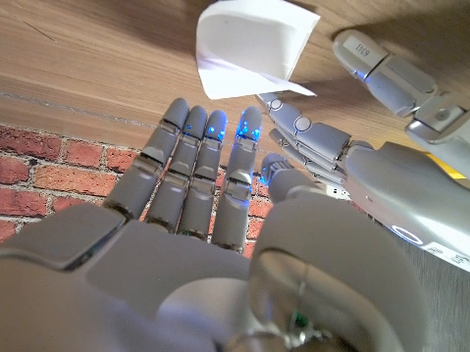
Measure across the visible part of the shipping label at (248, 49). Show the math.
True size ≈ 7.6 cm
Edge pixels: (196, 49), (302, 49)
Size in the image = 302 - 196 = 106 px
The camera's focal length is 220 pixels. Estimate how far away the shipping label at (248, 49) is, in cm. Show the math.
Depth = focal length × true size / size in the image = 220 × 7.6 / 106 = 15.8 cm
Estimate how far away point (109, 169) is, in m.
0.593
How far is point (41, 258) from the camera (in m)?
0.055
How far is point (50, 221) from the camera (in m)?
0.066
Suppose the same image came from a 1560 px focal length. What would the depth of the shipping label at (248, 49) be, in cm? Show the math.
Depth = focal length × true size / size in the image = 1560 × 7.6 / 106 = 111.8 cm
